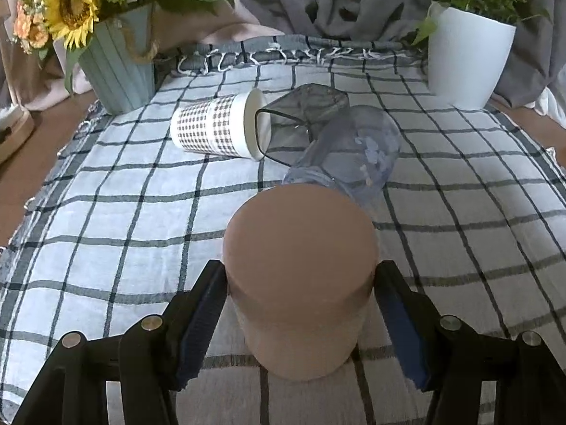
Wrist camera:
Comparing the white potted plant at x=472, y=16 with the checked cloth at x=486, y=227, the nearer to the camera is the checked cloth.
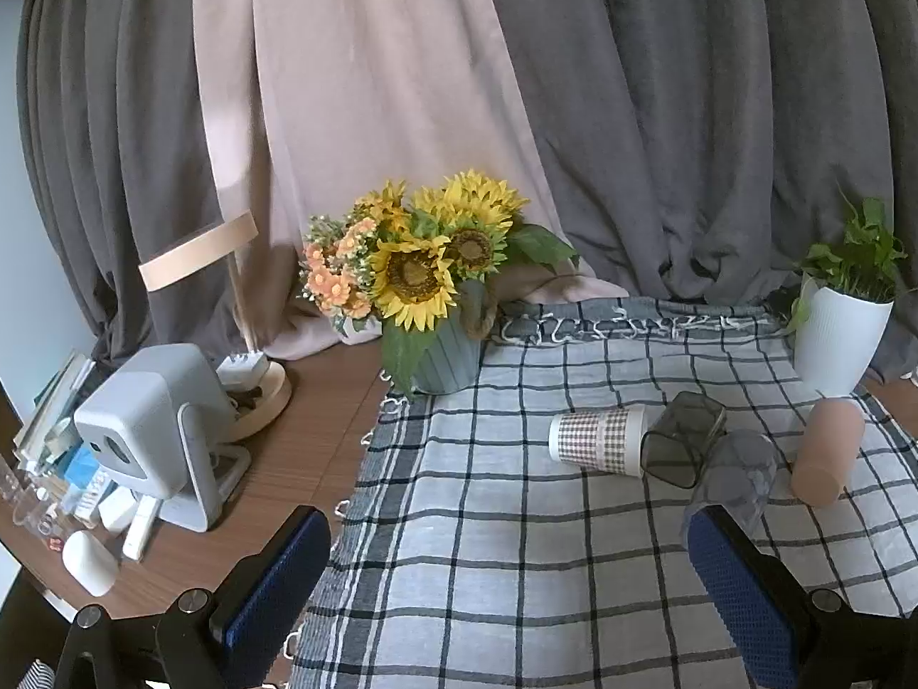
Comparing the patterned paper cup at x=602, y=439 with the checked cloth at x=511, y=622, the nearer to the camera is the checked cloth.
